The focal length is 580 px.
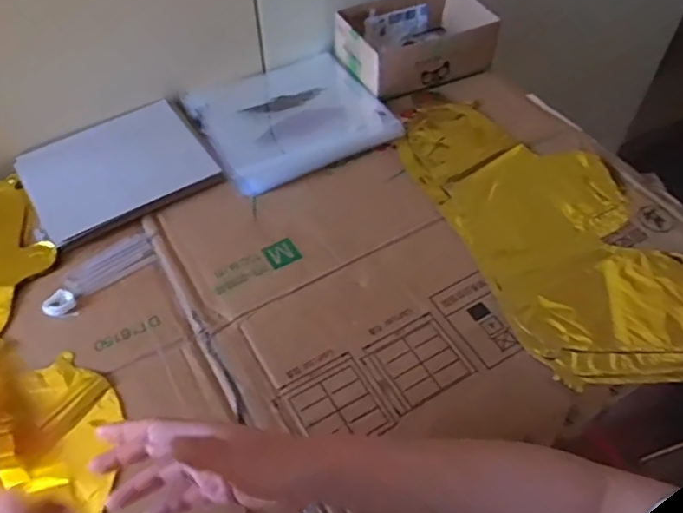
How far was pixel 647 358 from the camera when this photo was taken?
1.832 feet

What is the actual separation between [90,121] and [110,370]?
1.147 ft

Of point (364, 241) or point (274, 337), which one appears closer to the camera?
point (274, 337)

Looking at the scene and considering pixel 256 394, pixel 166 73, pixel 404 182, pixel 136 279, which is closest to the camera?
pixel 256 394

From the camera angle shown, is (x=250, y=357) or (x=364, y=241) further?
(x=364, y=241)

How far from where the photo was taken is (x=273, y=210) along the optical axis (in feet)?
2.146

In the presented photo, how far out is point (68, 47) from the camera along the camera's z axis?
67.0 centimetres

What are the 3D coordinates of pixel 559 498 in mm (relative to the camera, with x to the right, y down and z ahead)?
(146, 162, 394)

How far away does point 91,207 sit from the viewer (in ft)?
2.119

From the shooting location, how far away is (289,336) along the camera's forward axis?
552 millimetres

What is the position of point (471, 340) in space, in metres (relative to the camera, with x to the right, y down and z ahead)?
(0.124, 0.080, 0.559)

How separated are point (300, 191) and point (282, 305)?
6.34 inches

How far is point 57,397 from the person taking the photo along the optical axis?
1.653 feet

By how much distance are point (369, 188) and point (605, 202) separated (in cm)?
27.1

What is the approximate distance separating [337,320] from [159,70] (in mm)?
428

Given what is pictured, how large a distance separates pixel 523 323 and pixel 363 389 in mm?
172

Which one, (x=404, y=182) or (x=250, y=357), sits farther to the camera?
(x=404, y=182)

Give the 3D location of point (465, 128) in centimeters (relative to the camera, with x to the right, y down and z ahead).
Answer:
(15.6, -16.2, 74.5)

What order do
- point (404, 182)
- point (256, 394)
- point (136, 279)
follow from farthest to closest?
point (404, 182)
point (136, 279)
point (256, 394)

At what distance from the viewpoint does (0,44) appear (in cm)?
61.6

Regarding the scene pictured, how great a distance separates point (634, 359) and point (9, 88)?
0.719 metres

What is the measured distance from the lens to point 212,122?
73.6 cm

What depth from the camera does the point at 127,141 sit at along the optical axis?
0.712m
